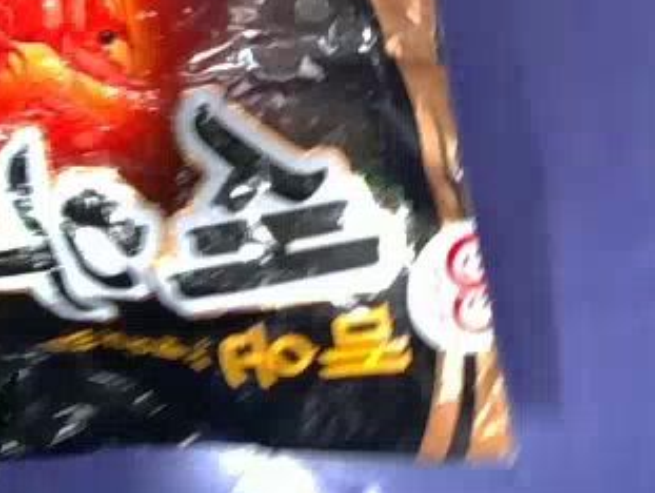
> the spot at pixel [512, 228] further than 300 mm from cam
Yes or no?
no
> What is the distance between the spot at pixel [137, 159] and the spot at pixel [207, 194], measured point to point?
The spot at pixel [137, 159] and the spot at pixel [207, 194] sit about 17 mm from each other.
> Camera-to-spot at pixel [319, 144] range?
The image puts the spot at pixel [319, 144] at a depth of 161 mm.
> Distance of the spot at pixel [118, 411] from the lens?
Along the camera's viewing axis, the spot at pixel [118, 411] is 190 mm out.
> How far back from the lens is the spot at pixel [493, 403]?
In camera coordinates, the spot at pixel [493, 403] has a depth of 168 mm.
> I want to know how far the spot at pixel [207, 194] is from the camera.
From where the picture was taken, the spot at pixel [207, 194] is about 166 mm away.
